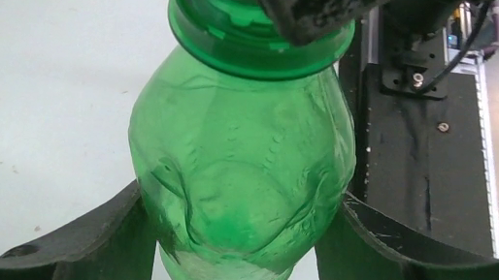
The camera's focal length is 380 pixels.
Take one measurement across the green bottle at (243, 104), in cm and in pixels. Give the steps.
Actual size: about 5.4 cm
Edges: (135, 104), (347, 104)
Size in the image = 347 - 135 = 212 px
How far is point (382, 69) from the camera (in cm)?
39.7
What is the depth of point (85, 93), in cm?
36.8
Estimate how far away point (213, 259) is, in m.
0.10
